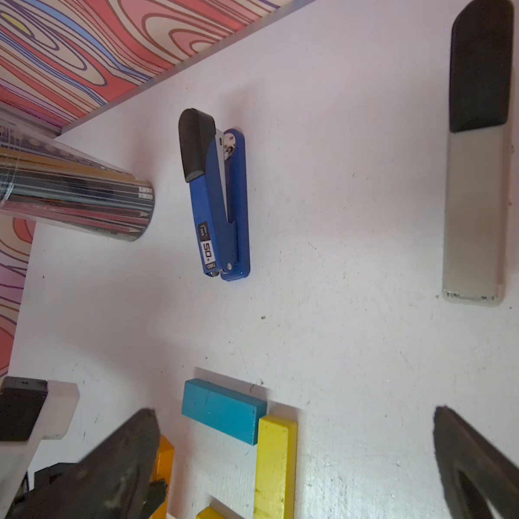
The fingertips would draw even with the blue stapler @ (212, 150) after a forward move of 23.0 centimeters.
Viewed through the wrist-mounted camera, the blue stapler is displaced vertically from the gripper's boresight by 5.1 centimeters up.
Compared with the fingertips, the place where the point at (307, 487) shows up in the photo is lower.
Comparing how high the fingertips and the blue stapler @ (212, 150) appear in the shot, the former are lower.
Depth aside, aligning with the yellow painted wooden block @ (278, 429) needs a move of 1.9 centimeters left and 12.4 centimeters down.
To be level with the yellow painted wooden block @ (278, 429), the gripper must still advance 8.5 centimeters.
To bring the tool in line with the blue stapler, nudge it left.
